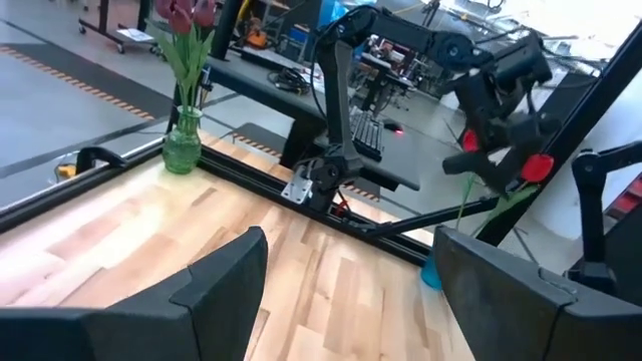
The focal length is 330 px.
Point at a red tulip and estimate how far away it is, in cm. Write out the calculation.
Pixel: (538, 165)
Edge pixels: (528, 181), (546, 154)
Size in pixels = √((546 − 528)² + (181 − 154)²) = 32 px
Real size ≈ 5.0 cm
Depth = focal length × real size / size in pixels = 330 × 5.0 / 32 = 51.6 cm
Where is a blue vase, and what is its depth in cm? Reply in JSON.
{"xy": [428, 282], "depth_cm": 69.4}
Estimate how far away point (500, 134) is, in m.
0.508
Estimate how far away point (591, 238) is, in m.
0.682
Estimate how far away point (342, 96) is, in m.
0.656
